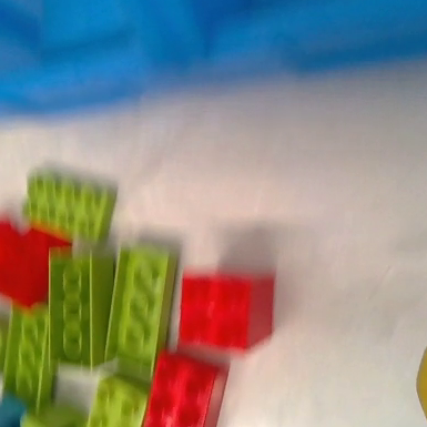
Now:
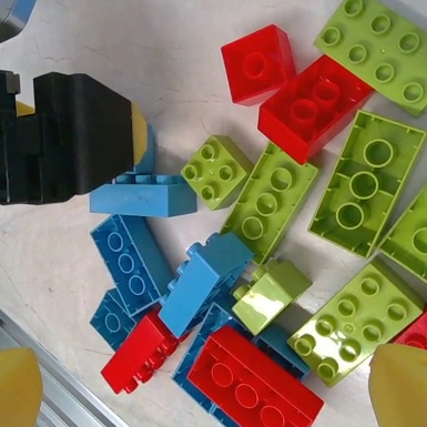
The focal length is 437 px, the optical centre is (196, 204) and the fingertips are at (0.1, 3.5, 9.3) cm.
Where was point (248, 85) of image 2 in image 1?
out of view
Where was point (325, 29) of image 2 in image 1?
[25, 205]
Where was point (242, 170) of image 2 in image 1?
out of view
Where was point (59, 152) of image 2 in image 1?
out of view
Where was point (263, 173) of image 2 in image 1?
[19, 327]
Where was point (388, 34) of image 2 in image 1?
[61, 195]
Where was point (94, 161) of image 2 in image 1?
out of view
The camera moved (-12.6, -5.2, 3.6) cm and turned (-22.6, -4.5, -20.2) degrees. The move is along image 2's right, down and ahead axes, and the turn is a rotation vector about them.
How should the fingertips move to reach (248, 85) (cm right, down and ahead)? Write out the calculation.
In image 1: out of view, so can't triangulate
Depth ~ 22.9 cm
Right of the camera = (x - centre x) * depth / focal length = (248 - 196) * 22.9 / 437 = 2.7 cm
Down from the camera = (y - centre y) * depth / focal length = (85 - 204) * 22.9 / 437 = -6.2 cm
Offset = (right, down, depth) - fingertips = (2.7, -6.2, 22.9) - (0.1, 3.5, 9.3) = (2.6, -9.7, 13.6) cm
Is that point where the fingertips would close? no
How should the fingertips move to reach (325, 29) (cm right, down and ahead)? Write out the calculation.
In image 1: (25, 205)
Lens distortion: small
Without the rotation = (25, 205) rotated by (22.6, 4.5, 20.2) degrees = (90, -31)
Shift in x = 90 - 325 = -235 px
Pixels from centre = 90 - 196 = -106 px
Depth = (focal length * move right - pixels from centre * move ahead) / shift = (437 * (-12.6) - (-106) * 3.6) / (-235) = (-5506.2 - (-381.6)) / (-235) = -5124.6 / (-235) = 21.8 cm
Right of the camera = (x - centre x) * depth / focal length = (325 - 196) * 21.8 / 437 = 6.4 cm
Down from the camera = (y - centre y) * depth / focal length = (29 - 204) * 21.8 / 437 = -8.7 cm
Offset = (right, down, depth) - fingertips = (6.4, -8.7, 21.8) - (0.1, 3.5, 9.3) = (6.3, -12.2, 12.5) cm
Is that point where the fingertips would close? no
